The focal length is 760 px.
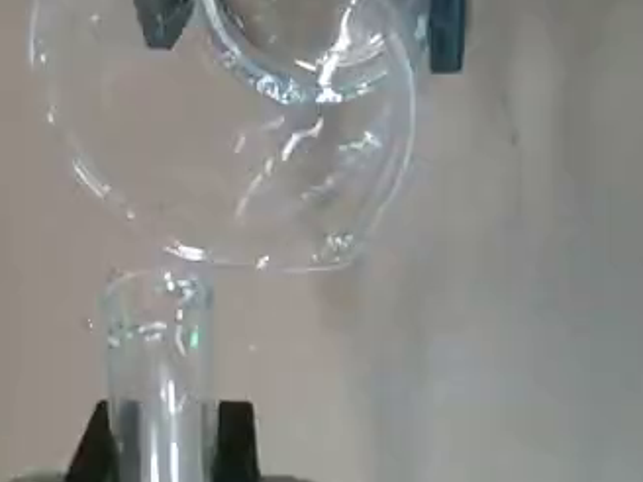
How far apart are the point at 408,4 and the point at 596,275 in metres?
0.112

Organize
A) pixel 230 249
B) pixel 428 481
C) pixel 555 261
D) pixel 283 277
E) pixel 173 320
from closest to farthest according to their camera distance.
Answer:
pixel 173 320, pixel 230 249, pixel 555 261, pixel 283 277, pixel 428 481

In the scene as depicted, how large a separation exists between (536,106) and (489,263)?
0.190 feet

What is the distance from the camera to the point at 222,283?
290mm

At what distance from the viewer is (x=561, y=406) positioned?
294 millimetres

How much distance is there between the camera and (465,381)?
29.6cm

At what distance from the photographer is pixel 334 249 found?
24.2 cm

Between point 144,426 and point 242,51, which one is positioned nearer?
point 144,426

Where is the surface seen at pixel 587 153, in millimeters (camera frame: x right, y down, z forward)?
(79, -27, 239)

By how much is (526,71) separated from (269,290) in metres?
0.121

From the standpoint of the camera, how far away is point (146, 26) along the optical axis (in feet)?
0.683

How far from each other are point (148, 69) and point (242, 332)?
12.1cm

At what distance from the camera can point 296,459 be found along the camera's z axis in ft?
1.102

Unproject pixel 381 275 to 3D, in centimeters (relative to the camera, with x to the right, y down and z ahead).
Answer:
(2.0, 1.2, 27.6)

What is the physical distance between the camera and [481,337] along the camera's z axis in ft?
0.930

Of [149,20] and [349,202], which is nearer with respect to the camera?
[149,20]

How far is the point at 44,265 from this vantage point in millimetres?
303
